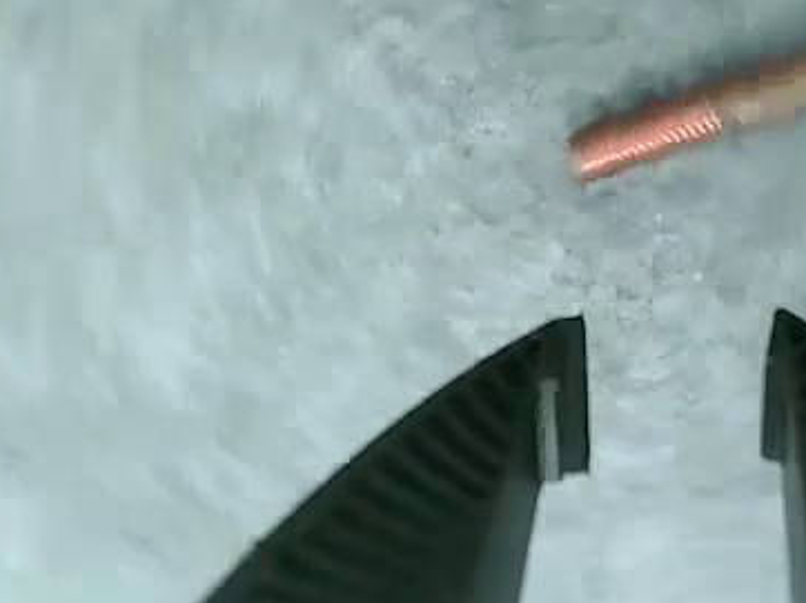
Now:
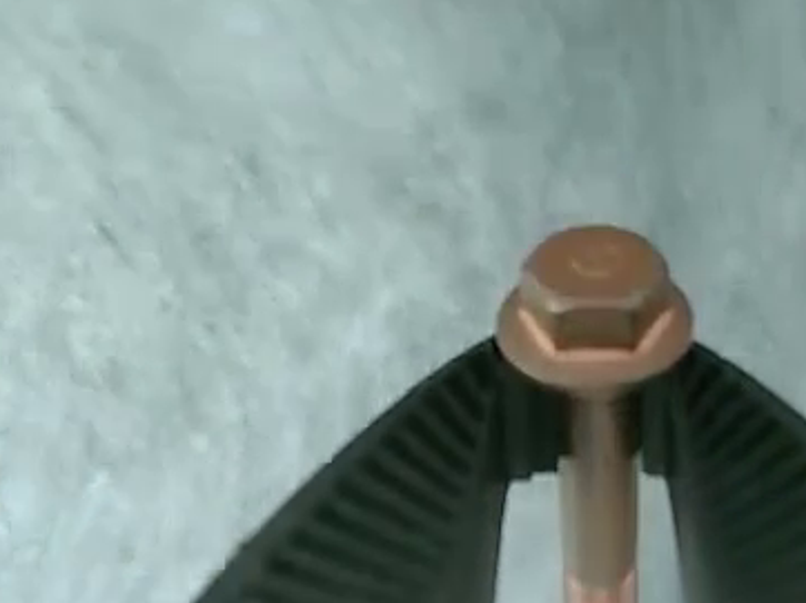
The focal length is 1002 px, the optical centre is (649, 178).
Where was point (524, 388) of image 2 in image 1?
on the gripper
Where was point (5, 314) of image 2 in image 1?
[347, 306]
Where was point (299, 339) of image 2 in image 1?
[700, 283]
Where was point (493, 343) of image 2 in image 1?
on the gripper
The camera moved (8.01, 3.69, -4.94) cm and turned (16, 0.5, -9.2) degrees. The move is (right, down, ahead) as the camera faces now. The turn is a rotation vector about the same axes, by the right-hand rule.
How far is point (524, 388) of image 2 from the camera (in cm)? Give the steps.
In image 1: it moves with the camera, so can't triangulate
Depth by eye ≈ 11.8 cm
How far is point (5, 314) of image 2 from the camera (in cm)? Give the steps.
In image 1: (347, 306)
Lens distortion: small
With the camera's turn undone = (347, 306) rotated by (-16, -0.5, 9.2) degrees = (274, 552)
Shift in x = 274 − 5 = 269 px
Pixels from centre = 274 − 649 = -375 px
Depth = (focal length × move right − pixels from centre × move ahead) ÷ shift = (1002 × 8.01 − (-375) × (-4.94)) ÷ 269 = (8026.02 − 1852.5) ÷ 269 = 6173.52 ÷ 269 = 22.9 cm
